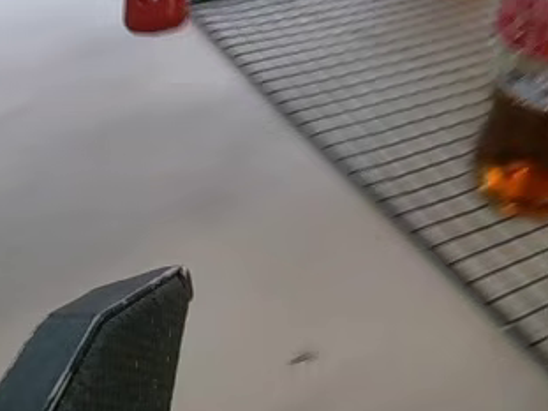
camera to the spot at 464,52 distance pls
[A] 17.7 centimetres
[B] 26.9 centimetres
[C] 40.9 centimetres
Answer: C
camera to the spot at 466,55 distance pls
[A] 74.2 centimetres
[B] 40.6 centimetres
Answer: B
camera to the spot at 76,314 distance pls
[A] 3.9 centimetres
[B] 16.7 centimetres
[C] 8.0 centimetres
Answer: C
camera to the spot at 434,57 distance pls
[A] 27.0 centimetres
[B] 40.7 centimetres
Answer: B
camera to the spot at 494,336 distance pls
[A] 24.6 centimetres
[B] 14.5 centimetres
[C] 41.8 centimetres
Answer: A
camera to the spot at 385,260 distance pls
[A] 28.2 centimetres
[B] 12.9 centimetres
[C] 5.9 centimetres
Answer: A
